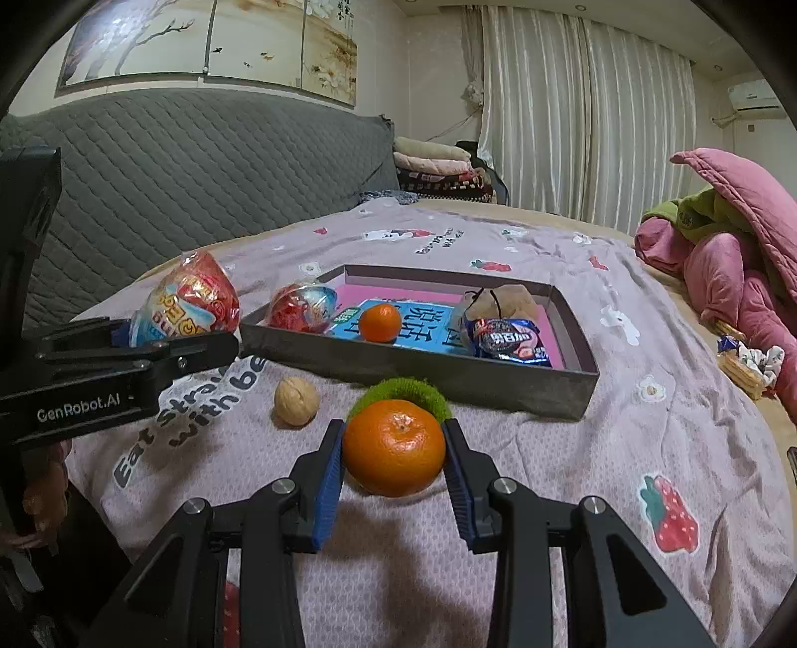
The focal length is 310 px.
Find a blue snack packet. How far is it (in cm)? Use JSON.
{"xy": [507, 343], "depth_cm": 22.0}
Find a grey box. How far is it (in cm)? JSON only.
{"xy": [572, 393], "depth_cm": 18.4}
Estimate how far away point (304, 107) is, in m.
0.973
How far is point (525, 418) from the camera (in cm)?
19.3
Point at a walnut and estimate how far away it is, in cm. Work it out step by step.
Pixel: (296, 401)
Edge pixels: (285, 422), (306, 380)
Size in the image = √((306 - 285)² + (422 - 380)²) = 47 px
Physical size ≈ 3.2 cm
Depth = focal length · physical size / size in the image = 310 · 3.2 / 47 = 21.1 cm
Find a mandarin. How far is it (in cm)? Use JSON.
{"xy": [393, 446], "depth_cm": 9.4}
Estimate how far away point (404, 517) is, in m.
0.141
